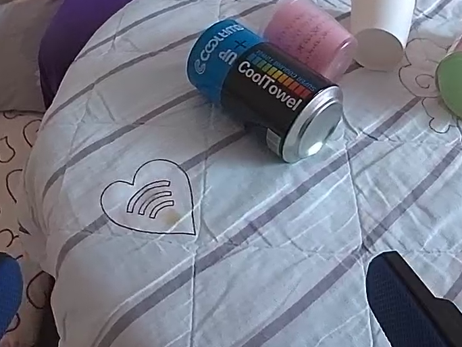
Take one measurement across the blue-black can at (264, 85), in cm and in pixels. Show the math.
True size ≈ 5.7 cm
Edge pixels: (241, 119), (287, 54)
Apparent size = √((287 − 241)² + (119 − 54)²) = 80 px
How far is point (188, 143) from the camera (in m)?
0.319
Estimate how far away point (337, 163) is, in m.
0.299
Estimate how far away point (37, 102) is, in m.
0.973
